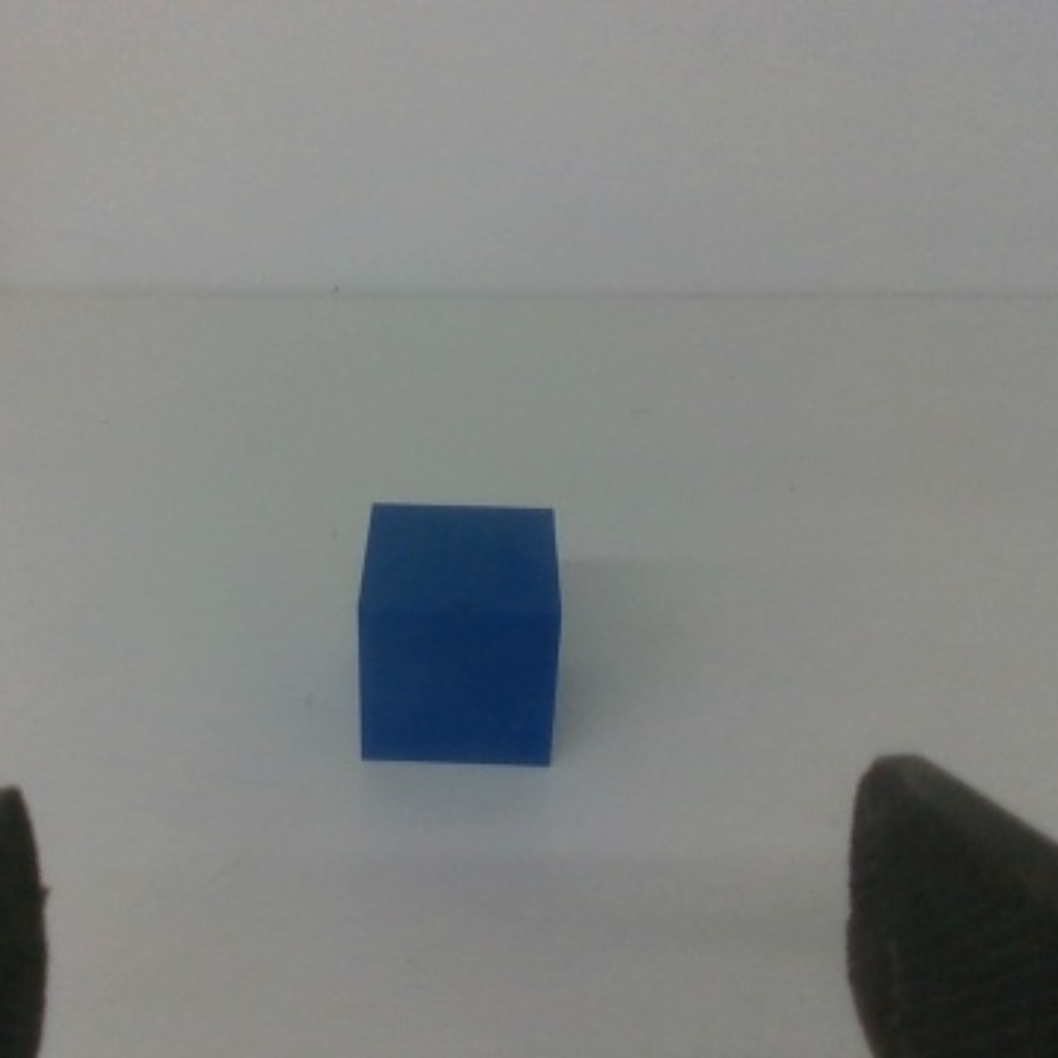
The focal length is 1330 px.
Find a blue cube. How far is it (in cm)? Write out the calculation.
Location: (456, 612)
Endpoints: (454, 759), (463, 507)
Size in pixels = sqrt((463 - 454)^2 + (759 - 507)^2) = 252 px
Physical size ≈ 6.7 cm
Depth = focal length * physical size / size in pixels = 1330 * 6.7 / 252 = 35.4 cm
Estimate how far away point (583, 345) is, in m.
0.581
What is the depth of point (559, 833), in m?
0.334
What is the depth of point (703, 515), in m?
0.459
